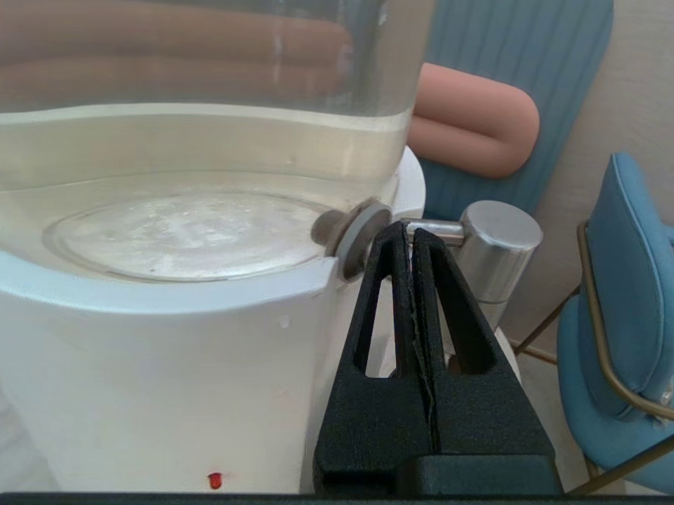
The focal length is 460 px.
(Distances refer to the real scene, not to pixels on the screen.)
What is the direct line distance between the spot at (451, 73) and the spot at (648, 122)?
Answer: 443 millimeters.
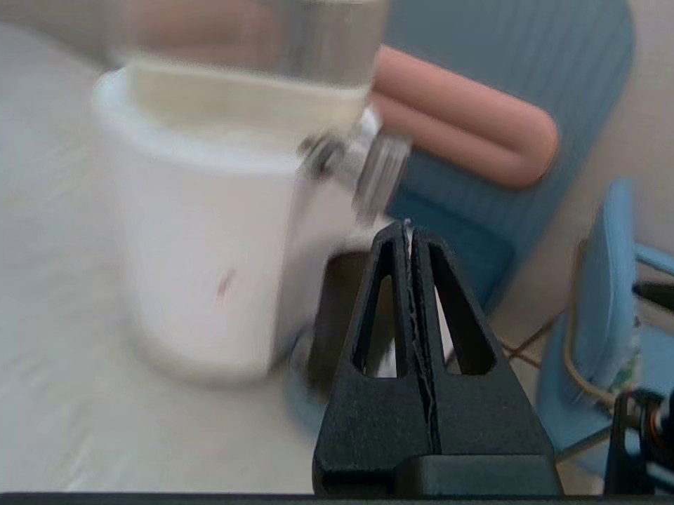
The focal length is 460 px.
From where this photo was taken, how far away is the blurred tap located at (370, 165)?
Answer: 305 millimeters.
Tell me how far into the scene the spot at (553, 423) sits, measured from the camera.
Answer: 912 millimeters.
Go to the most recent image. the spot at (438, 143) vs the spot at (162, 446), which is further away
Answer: The spot at (438, 143).
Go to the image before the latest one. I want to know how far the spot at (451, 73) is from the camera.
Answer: 1033 millimeters.
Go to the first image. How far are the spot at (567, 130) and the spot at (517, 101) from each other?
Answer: 141 millimeters.
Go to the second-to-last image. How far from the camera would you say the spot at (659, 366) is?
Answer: 609 millimeters.
